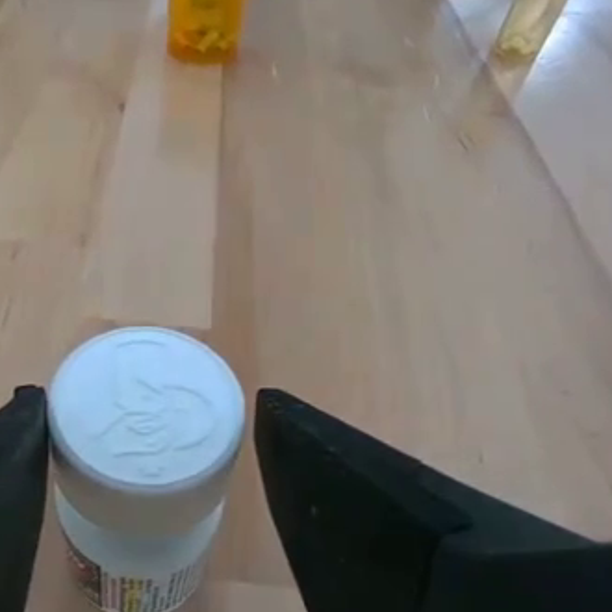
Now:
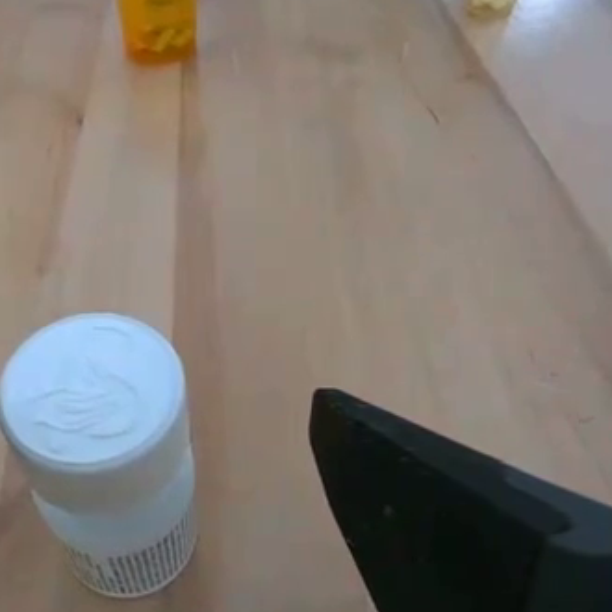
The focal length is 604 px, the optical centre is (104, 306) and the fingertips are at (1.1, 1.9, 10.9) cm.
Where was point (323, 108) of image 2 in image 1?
[356, 126]
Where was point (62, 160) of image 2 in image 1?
[103, 143]
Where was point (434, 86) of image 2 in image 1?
[463, 118]
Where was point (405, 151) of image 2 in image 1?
[434, 175]
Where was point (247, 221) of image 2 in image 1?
[284, 222]
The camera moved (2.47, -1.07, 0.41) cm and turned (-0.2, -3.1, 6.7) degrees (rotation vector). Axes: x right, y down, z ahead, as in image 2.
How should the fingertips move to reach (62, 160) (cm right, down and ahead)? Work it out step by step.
Match in image 1: (103, 143)
Lens distortion: small
Corrected for the turn = (103, 143) rotated by (0.2, 3.1, -6.7) degrees = (116, 140)
Disparity in x = 116 - 62 = 54 px
Pixels from centre = 116 - 104 = 12 px
Depth = (focal length * move right - pixels from centre * move ahead) / disparity = (604 * 2.47 - 12 * 0.41) / 54 = (1491.88 - 4.92) / 54 = 1486.96 / 54 = 27.5 cm
Right of the camera = (x - centre x) * depth / focal length = (62 - 104) * 27.5 / 604 = -1.9 cm
Down from the camera = (y - centre y) * depth / focal length = (160 - 306) * 27.5 / 604 = -6.6 cm
From the fingertips = (right, down, depth) - fingertips = (-1.9, -6.6, 27.5) - (1.1, 1.9, 10.9) = (-3.0, -8.5, 16.6) cm
Is that point where the fingertips would close? no
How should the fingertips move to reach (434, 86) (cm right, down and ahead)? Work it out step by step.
Match in image 1: (463, 118)
Lens distortion: small
Corrected for the turn = (463, 118) rotated by (0.2, 3.1, -6.7) degrees = (483, 65)
Disparity in x = 483 - 434 = 49 px
Pixels from centre = 483 - 104 = 379 px
Depth = (focal length * move right - pixels from centre * move ahead) / disparity = (604 * 2.47 - 379 * 0.41) / 49 = (1491.88 - 155.39) / 49 = 1336.49 / 49 = 27.3 cm
Right of the camera ~ 15.1 cm
Down from the camera ~ -10.1 cm
From the fingertips = (right, down, depth) - fingertips = (15.1, -10.1, 27.3) - (1.1, 1.9, 10.9) = (14.0, -12.0, 16.4) cm
Is that point where the fingertips would close? no
